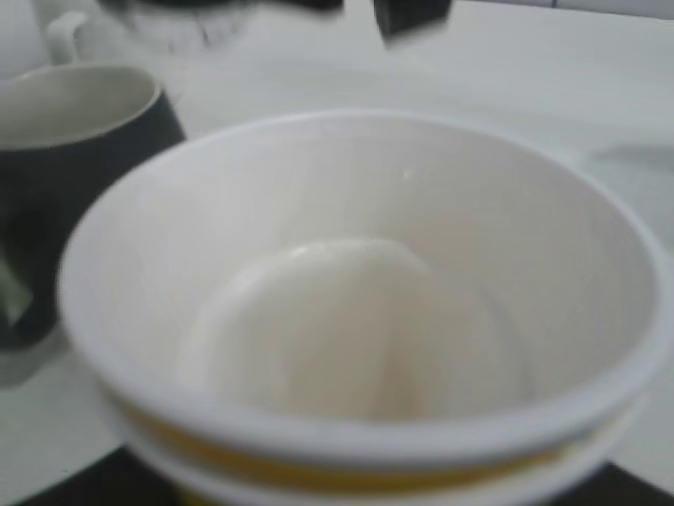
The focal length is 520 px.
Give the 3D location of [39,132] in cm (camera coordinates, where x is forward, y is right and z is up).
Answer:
(22.9, -13.0, 4.5)

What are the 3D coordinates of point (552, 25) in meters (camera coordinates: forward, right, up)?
(0.466, 0.192, 0.187)

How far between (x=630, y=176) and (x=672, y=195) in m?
0.02

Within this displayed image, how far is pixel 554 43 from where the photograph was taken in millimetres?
434

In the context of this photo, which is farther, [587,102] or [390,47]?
[390,47]

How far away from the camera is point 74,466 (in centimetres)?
16.9

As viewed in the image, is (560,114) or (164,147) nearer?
(164,147)

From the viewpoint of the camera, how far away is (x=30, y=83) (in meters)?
0.23

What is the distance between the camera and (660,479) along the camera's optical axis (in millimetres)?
162

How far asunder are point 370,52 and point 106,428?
1.156 feet

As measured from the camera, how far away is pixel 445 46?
437mm

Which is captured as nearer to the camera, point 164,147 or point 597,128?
point 164,147

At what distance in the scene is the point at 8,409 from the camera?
0.612 feet

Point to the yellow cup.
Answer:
(358, 317)

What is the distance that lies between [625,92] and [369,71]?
0.18m

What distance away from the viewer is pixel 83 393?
19.0 cm

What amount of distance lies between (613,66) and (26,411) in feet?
1.40

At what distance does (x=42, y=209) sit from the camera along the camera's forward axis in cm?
18.4
